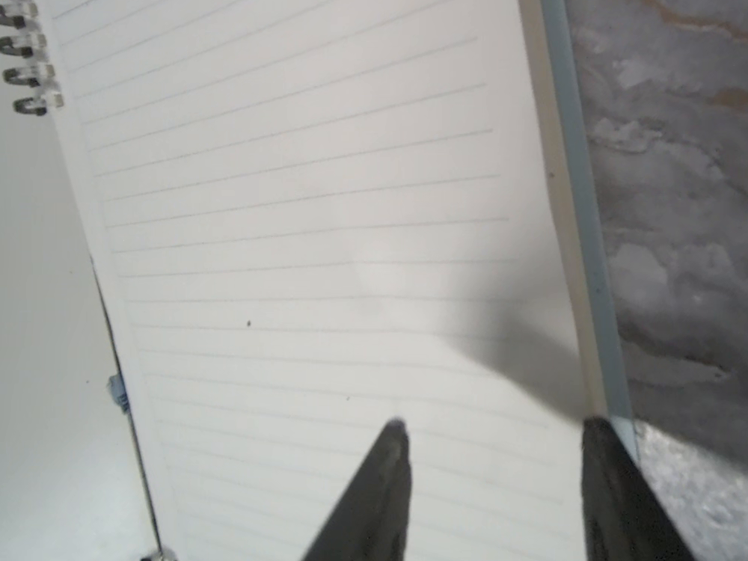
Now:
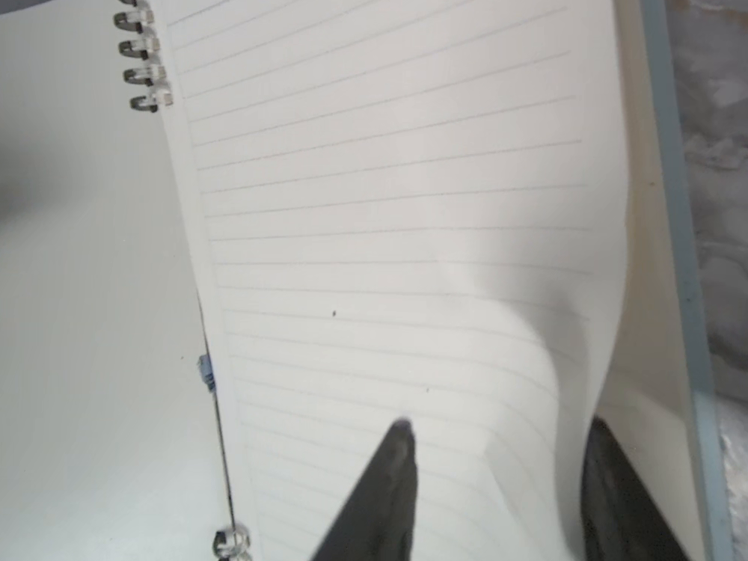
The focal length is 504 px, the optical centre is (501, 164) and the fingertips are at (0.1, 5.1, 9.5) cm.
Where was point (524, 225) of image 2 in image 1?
[440, 221]
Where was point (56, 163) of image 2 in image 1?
out of view
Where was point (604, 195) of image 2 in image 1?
[520, 187]
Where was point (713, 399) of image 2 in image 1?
[627, 386]
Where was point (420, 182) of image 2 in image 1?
[330, 180]
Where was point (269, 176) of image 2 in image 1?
[171, 180]
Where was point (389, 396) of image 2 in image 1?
[312, 406]
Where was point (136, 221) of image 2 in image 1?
[33, 235]
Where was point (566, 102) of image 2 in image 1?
[476, 91]
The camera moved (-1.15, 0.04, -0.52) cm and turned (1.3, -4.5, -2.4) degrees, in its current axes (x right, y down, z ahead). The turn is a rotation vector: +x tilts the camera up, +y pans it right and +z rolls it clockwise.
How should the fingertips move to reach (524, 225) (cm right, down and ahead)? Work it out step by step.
Same point in image 1: (440, 221)
Lens distortion: small
Corrected for the turn = (440, 221) rotated by (-1.3, 4.5, 2.4) degrees = (477, 230)
Parallax in x = 477 - 524 = -47 px
Pixels from centre = 477 - 501 = -24 px
Depth = (focal length * move right - pixels from centre * move ahead) / parallax = (504 * (-1.15) - (-24) * (-0.52)) / (-47) = (-579.6 - 12.48) / (-47) = -592.08 / (-47) = 12.6 cm
Right of the camera = (x - centre x) * depth / focal length = (524 - 501) * 12.6 / 504 = 0.6 cm
Down from the camera = (y - centre y) * depth / focal length = (225 - 164) * 12.6 / 504 = 1.5 cm
Offset = (right, down, depth) - fingertips = (0.6, 1.5, 12.6) - (0.1, 5.1, 9.5) = (0.5, -3.6, 3.1) cm
Between the fingers? no
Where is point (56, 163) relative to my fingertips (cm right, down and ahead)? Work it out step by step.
Same point in image 1: out of view, so can't triangulate
Depth: about 22.8 cm
Right of the camera = (x - centre x) * depth / focal length = (56 - 501) * 22.8 / 504 = -20.1 cm
Down from the camera = (y - centre y) * depth / focal length = (163 - 164) * 22.8 / 504 = 0.0 cm
Offset = (right, down, depth) - fingertips = (-20.1, 0.0, 22.8) - (0.1, 5.1, 9.5) = (-20.2, -5.1, 13.3) cm
Between the fingers? no
